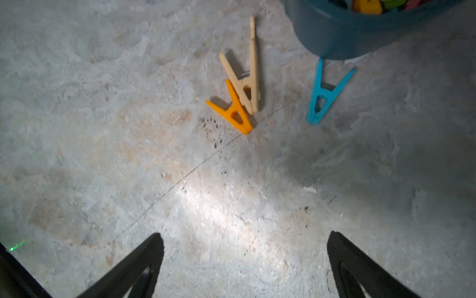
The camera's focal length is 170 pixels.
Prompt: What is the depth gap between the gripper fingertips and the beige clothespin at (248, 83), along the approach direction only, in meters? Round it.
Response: 0.09 meters.

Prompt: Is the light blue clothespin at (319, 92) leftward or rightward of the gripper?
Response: Right.

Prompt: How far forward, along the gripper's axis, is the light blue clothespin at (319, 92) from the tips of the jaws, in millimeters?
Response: 81 millimeters.

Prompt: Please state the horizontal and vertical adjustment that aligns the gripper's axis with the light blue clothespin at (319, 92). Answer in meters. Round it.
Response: Right 0.06 meters, then up 0.06 meters.

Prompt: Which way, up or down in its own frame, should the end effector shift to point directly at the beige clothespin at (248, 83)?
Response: Up.

